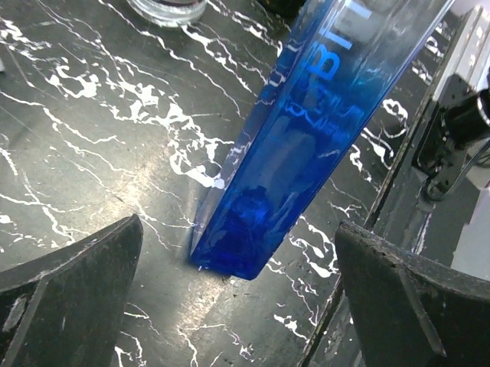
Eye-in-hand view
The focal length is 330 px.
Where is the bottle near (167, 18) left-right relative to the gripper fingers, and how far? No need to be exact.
Left: 75 mm

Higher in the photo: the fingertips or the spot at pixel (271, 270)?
The fingertips

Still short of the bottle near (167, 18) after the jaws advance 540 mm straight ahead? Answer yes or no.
No

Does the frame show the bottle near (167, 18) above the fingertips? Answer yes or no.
Yes

